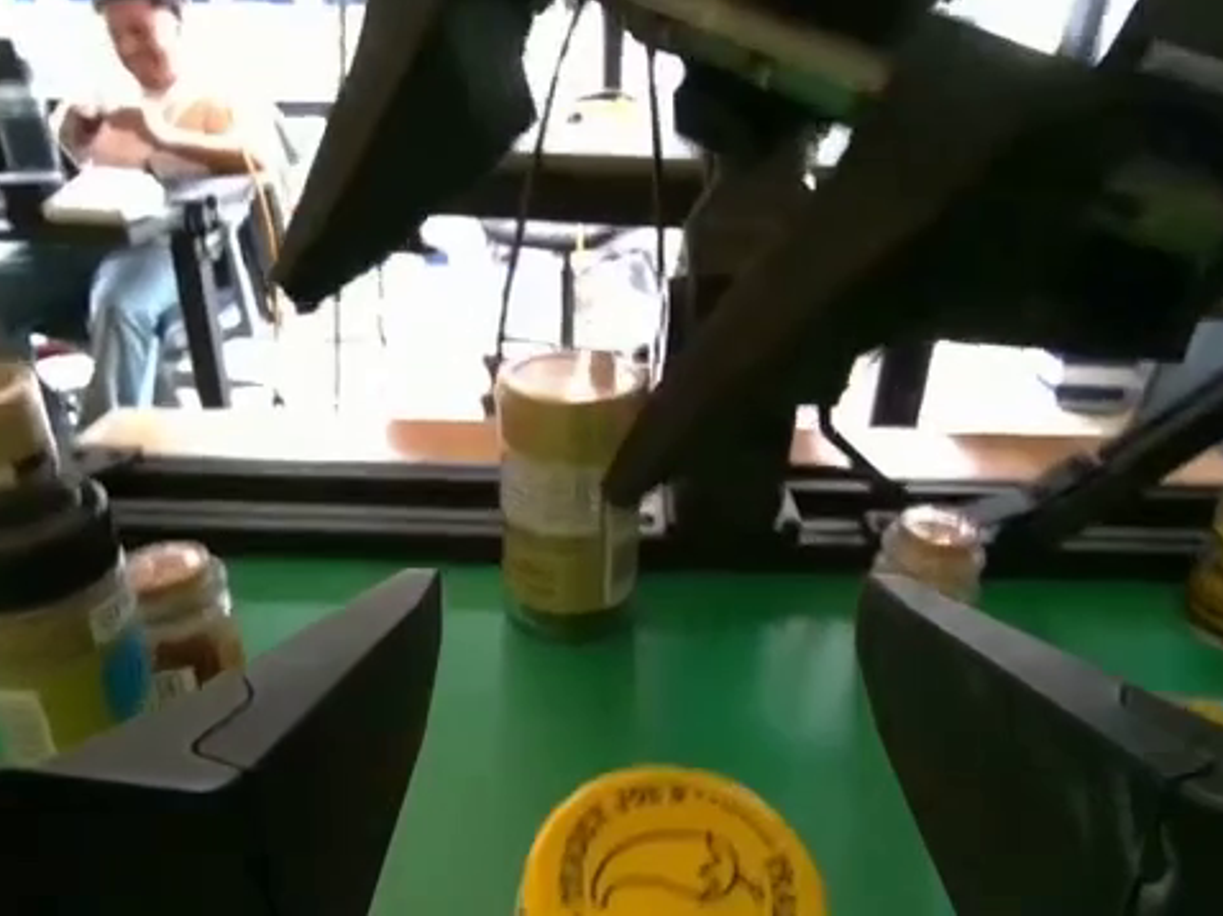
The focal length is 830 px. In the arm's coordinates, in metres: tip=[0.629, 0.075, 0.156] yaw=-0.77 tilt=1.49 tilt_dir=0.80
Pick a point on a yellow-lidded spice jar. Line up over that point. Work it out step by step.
Yellow-lidded spice jar: pixel (574, 390)
Where the gripper would land: (641, 887)
Offset right in the image: about -0.013 m
Offset up in the image: about 0.199 m
Image right, in the arm's axes = (cos(yaw), sin(yaw)) = (cos(-0.77), sin(-0.77)) = (0.718, -0.696)
Image up, in the arm's axes = (-sin(yaw), cos(yaw)) = (0.696, 0.718)
Move = offset right * image right + offset up * image up = -0.013 * (0.718, -0.696) + 0.199 * (0.696, 0.718) = (0.129, 0.152) m
Target = tip + move = (0.629, 0.075) + (0.129, 0.152) = (0.758, 0.227) m
Distance to move = sqrt(0.129^2 + 0.152^2) = 0.199 m
Already lined up (within 0.02 m)? 0.199 >= 0.02, so no
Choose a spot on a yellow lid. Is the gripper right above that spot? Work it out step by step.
Yellow lid: pixel (663, 843)
Where the gripper would land: (641, 887)
Offset right in the image: about 0.004 m
Offset up in the image: about 0.008 m
Image right, in the arm's axes = (cos(yaw), sin(yaw)) = (cos(-0.77), sin(-0.77)) = (0.718, -0.696)
Image up, in the arm's axes = (-sin(yaw), cos(yaw)) = (0.696, 0.718)
Move = offset right * image right + offset up * image up = 0.004 * (0.718, -0.696) + 0.008 * (0.696, 0.718) = (0.008, 0.003) m
Target = tip + move = (0.629, 0.075) + (0.008, 0.003) = (0.637, 0.078) m
Distance to move = sqrt(0.008^2 + 0.003^2) = 0.009 m
Lined up (within 0.02 m)? 0.009 < 0.02, so yes
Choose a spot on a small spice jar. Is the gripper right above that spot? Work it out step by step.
Small spice jar: pixel (932, 548)
Where the gripper would land: (641, 887)
Offset right in the image: about 0.124 m
Offset up in the image: about 0.185 m
Image right, in the arm's axes = (cos(yaw), sin(yaw)) = (cos(-0.77), sin(-0.77)) = (0.718, -0.696)
Image up, in the arm's axes = (-sin(yaw), cos(yaw)) = (0.696, 0.718)
Move = offset right * image right + offset up * image up = 0.124 * (0.718, -0.696) + 0.185 * (0.696, 0.718) = (0.218, 0.047) m
Target = tip + move = (0.629, 0.075) + (0.218, 0.047) = (0.847, 0.122) m
Distance to move = sqrt(0.218^2 + 0.047^2) = 0.223 m
Lined up (within 0.02 m)? 0.223 >= 0.02, so no
